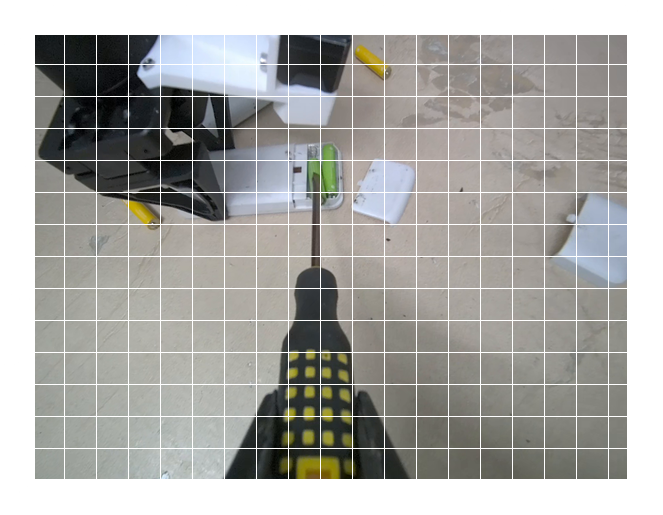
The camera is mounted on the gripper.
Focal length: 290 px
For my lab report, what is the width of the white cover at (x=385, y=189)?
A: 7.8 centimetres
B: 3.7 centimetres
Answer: B
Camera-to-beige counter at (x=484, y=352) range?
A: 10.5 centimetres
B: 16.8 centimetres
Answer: B
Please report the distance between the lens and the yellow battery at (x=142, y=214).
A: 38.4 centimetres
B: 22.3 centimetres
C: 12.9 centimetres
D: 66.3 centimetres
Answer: B
